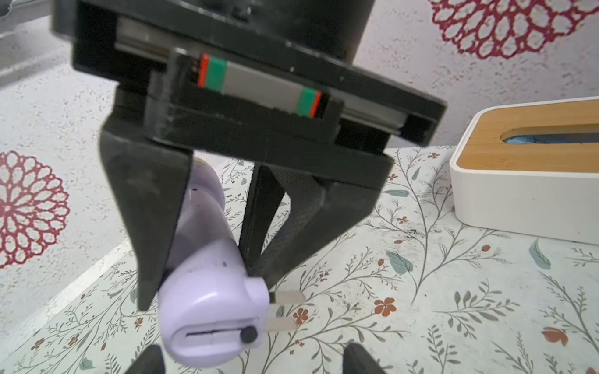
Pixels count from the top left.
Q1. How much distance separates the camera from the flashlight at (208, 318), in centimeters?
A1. 9.2 centimeters

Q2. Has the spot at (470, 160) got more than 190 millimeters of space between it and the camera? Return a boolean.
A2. true

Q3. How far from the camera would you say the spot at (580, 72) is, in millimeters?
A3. 384 millimeters

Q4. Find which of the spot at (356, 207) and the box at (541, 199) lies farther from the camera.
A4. the box at (541, 199)

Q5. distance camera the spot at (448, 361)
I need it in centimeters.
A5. 21.9 centimeters

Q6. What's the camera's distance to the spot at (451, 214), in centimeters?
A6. 33.0 centimeters

